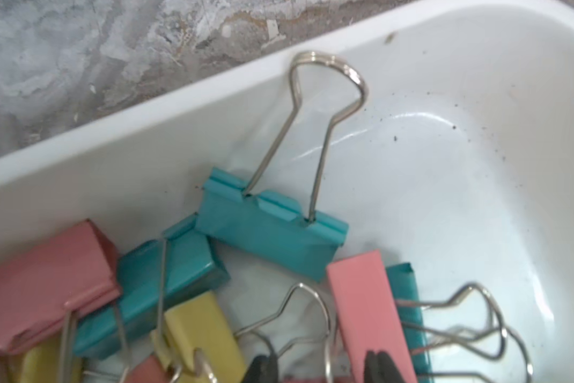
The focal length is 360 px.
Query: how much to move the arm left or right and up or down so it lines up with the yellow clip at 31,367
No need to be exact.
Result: 91 millimeters to the left, 17 millimeters down
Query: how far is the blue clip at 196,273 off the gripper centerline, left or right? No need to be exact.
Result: 43 millimeters to the left
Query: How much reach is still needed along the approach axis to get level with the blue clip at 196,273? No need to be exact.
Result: Roughly 32 millimeters
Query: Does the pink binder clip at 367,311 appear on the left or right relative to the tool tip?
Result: Right
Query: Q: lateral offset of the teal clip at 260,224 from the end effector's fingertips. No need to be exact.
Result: 20 millimeters to the left
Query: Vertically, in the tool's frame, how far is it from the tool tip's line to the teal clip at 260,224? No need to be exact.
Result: 15 millimeters up
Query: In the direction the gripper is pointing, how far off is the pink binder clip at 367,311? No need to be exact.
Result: Roughly 23 millimeters
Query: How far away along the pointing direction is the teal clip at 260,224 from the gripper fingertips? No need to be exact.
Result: Roughly 37 millimeters
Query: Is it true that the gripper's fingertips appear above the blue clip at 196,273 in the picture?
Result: No
